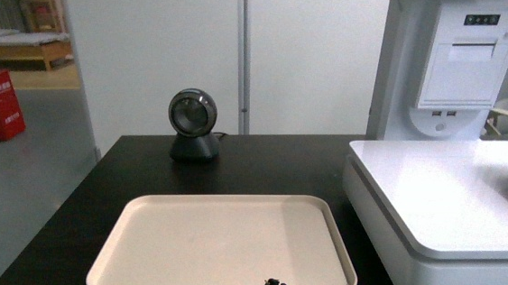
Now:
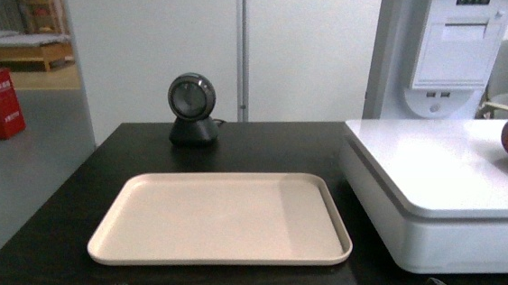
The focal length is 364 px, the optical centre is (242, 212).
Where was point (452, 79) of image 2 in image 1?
[459, 99]
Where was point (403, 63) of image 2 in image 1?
[409, 82]
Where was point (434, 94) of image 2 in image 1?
[440, 113]
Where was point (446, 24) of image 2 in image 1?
[453, 44]
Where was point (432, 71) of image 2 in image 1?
[438, 91]
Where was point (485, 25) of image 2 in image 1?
[494, 45]
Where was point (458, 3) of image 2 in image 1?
[466, 23]
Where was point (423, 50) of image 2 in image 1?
[430, 70]
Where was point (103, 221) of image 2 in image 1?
[102, 250]
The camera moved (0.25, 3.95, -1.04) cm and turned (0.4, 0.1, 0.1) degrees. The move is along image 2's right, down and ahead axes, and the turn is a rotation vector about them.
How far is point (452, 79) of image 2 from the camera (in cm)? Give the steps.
Match in image 1: (459, 99)
Lens distortion: small
With the camera's turn undone = (459, 99) rotated by (-0.4, -0.1, -0.1) degrees = (457, 102)
Parallax in y = 102 − 79 = 23 px
Pixels from centre = 102 − 212 = -110 px
Depth = (focal length × move down − pixels from centre × move ahead) ÷ parallax = (364 × 3.95 − (-110) × (-1.04)) ÷ 23 = (1437.8 − 114.4) ÷ 23 = 1323.4 ÷ 23 = 57.5 cm
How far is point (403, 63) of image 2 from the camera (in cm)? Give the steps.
Match in image 1: (409, 82)
Lens distortion: small
With the camera's turn undone = (409, 82) rotated by (-0.4, -0.1, -0.1) degrees = (408, 85)
Parallax in y = 85 − 63 = 22 px
Pixels from centre = 85 − 212 = -127 px
Depth = (focal length × move down − pixels from centre × move ahead) ÷ parallax = (364 × 3.95 − (-127) × (-1.04)) ÷ 22 = (1437.8 − 132.08) ÷ 22 = 1305.72 ÷ 22 = 59.4 cm
